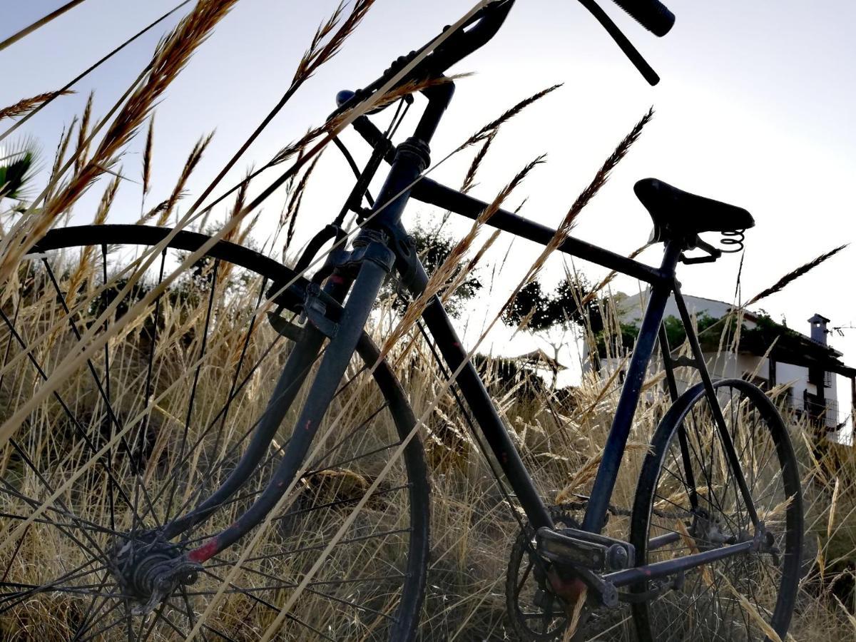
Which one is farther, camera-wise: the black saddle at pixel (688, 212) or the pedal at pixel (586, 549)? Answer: black saddle
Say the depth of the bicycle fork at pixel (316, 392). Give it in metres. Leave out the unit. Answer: 1.13
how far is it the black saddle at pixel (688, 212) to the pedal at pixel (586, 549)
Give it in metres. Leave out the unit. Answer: 0.59
